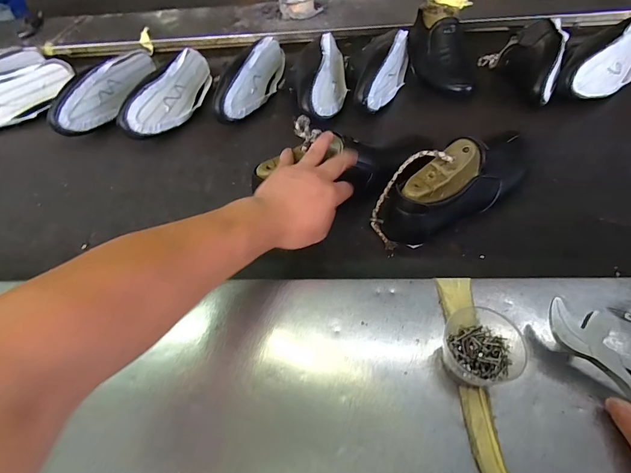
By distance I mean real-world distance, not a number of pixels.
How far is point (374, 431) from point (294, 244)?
0.184 metres

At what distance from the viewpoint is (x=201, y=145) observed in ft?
2.077

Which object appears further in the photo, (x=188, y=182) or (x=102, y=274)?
(x=188, y=182)

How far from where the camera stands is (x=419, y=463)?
0.904 feet

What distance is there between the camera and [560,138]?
0.576m

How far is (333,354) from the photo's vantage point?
0.332m

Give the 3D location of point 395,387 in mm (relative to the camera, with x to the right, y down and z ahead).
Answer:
(71, 135, 310)

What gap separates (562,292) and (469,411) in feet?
0.540

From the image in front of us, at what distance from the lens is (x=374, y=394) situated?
0.308m

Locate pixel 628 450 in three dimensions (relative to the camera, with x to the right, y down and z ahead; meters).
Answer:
(0.241, 0.165, 0.268)

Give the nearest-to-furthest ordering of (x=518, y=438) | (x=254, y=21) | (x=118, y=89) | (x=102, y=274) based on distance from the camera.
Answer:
(x=102, y=274) → (x=518, y=438) → (x=118, y=89) → (x=254, y=21)

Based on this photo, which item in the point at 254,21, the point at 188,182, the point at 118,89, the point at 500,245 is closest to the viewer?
the point at 500,245

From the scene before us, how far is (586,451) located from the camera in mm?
276

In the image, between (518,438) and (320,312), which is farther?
(320,312)

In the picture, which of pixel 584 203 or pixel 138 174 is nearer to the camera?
pixel 584 203

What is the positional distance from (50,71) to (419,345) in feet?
2.939

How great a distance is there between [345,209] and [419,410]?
0.265m

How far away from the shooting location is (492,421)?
0.292m

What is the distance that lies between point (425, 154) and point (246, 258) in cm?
25.6

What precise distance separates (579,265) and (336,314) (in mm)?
310

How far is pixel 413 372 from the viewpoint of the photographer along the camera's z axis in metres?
0.317

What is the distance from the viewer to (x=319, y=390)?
31.5cm

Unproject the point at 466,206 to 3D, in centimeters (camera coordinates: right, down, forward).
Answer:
(19.3, -3.9, 44.3)
